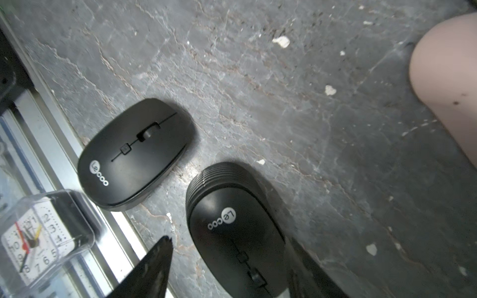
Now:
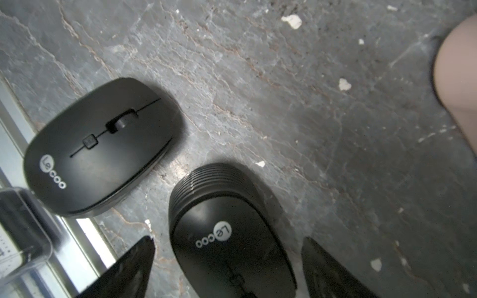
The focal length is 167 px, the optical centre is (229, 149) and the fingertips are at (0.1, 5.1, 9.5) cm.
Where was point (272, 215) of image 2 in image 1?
[273, 206]
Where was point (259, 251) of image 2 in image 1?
[260, 233]
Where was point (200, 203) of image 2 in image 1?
[210, 193]
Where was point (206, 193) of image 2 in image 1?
[214, 185]
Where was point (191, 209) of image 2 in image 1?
[203, 198]
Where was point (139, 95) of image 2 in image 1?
[160, 111]
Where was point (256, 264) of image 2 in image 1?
[258, 243]
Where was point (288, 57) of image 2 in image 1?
[280, 71]
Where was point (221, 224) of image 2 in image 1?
[227, 210]
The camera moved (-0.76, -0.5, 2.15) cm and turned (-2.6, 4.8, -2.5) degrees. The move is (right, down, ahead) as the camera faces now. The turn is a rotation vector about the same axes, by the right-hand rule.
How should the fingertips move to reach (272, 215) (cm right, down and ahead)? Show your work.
Same point in image 1: (273, 206)
Lens distortion: small
With the camera's turn undone = (273, 206) rotated by (2.6, -4.8, 2.5) degrees = (256, 198)
Parallax in y = 198 - 215 = -17 px
Pixels from centre = 198 - 149 = 49 px
Depth = (focal length × move down - pixels from centre × move ahead) / parallax = (167 × (-0.5) - 49 × 2.15) / (-17) = (-83.5 - 105.35) / (-17) = -188.85 / (-17) = 11.1 cm
Right of the camera ≈ 2.9 cm
Down from the camera ≈ 4.1 cm
From the fingertips = (right, down, depth) - fingertips = (2.9, 4.1, 11.1) - (0.1, 5.1, 9.5) = (2.8, -1.0, 1.6) cm
Between the fingers? no
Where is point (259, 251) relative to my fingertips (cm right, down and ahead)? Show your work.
Same point in image 1: (260, 233)
Lens distortion: small
With the camera's turn undone = (260, 233) rotated by (2.6, -4.8, 2.5) degrees = (242, 224)
Parallax in y = 224 - 251 = -27 px
Pixels from centre = 224 - 149 = 75 px
Depth = (focal length × move down - pixels from centre × move ahead) / parallax = (167 × (-0.5) - 75 × 2.15) / (-27) = (-83.5 - 161.25) / (-27) = -244.75 / (-27) = 9.1 cm
Right of the camera ≈ 1.6 cm
Down from the camera ≈ 5.2 cm
From the fingertips = (right, down, depth) - fingertips = (1.6, 5.2, 9.1) - (0.1, 5.1, 9.5) = (1.5, 0.1, -0.4) cm
Between the fingers? yes
